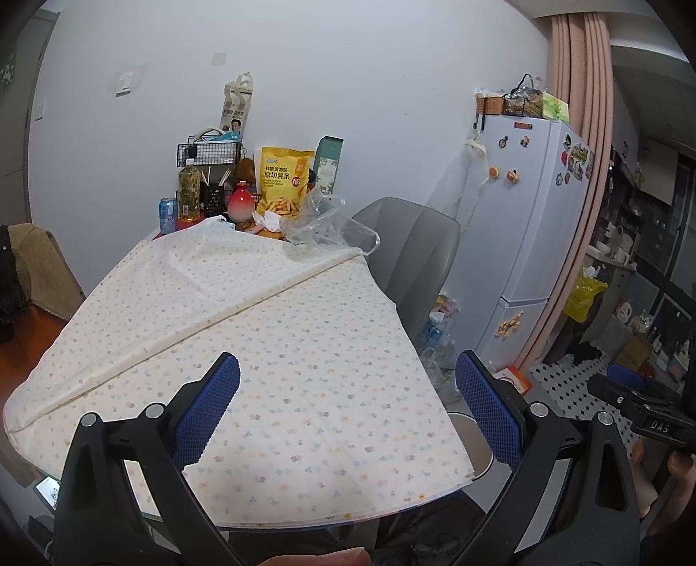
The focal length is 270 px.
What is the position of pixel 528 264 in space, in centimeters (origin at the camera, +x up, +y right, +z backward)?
(8.1, 79.9, -101.1)

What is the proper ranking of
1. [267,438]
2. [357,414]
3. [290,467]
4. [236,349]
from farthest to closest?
[236,349]
[357,414]
[267,438]
[290,467]

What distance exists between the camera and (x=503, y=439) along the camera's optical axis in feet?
0.216

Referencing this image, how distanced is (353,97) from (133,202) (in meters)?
1.162

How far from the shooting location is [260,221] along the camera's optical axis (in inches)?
36.01

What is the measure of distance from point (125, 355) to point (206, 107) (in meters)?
1.091

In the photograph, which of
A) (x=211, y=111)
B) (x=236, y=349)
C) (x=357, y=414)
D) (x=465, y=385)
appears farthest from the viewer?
(x=211, y=111)

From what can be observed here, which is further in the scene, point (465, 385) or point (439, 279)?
point (439, 279)

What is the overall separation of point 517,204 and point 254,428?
49.21 inches

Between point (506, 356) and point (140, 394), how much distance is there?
1628mm

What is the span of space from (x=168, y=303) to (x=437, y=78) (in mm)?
1474

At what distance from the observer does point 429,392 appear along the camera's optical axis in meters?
0.392

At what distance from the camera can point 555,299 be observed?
3.924 ft

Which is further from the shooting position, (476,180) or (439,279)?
(476,180)

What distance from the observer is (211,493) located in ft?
0.636

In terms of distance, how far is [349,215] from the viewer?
129.3cm

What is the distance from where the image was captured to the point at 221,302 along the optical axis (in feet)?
1.574

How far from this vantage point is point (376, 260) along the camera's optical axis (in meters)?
1.078

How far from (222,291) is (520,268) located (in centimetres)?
114.2

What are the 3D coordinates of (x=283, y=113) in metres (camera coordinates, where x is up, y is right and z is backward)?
(0.736, -0.281, -0.991)

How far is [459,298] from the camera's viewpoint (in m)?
1.411

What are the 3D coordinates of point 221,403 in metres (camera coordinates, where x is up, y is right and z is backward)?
(-0.047, -0.049, -0.089)
